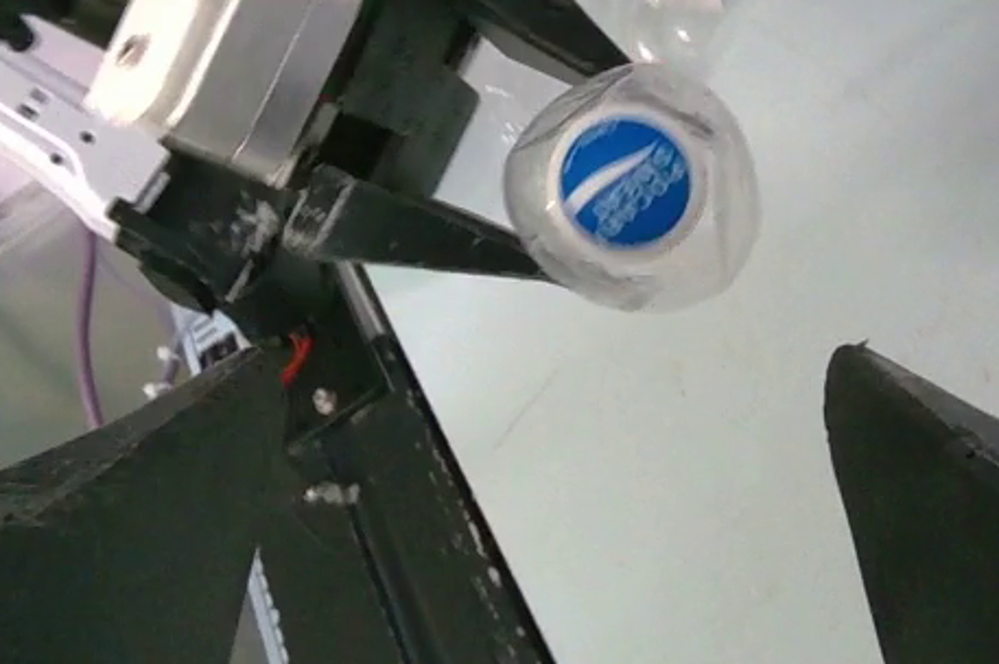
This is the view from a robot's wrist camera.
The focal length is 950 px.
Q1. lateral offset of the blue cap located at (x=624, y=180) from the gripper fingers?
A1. right: 0.5in

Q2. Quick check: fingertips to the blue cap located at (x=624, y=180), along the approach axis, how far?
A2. 1.5in

